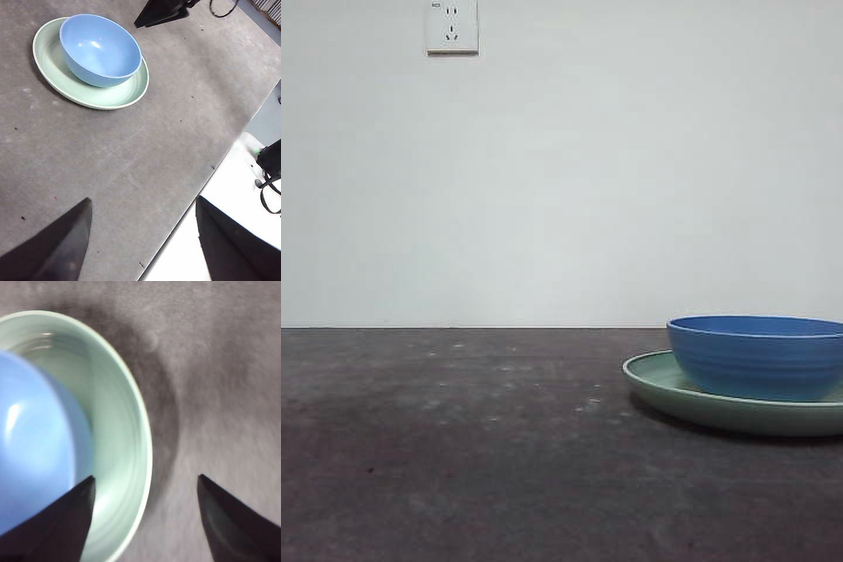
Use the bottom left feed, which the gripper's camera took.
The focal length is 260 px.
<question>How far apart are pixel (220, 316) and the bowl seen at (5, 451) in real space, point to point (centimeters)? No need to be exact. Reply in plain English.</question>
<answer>From pixel (220, 316) to the bowl seen at (5, 451) it is 21 cm.</answer>
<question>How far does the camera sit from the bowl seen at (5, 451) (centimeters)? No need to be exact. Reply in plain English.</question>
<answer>Along the camera's viewing axis, the bowl seen at (5, 451) is 24 cm out.</answer>
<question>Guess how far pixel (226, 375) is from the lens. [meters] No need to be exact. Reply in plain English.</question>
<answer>The depth of pixel (226, 375) is 0.18 m.</answer>
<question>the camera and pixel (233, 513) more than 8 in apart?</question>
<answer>Nope.</answer>
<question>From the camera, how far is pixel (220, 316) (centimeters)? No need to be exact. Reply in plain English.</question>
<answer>Pixel (220, 316) appears at a camera distance of 18 cm.</answer>
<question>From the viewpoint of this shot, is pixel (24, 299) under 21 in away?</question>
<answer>Yep.</answer>
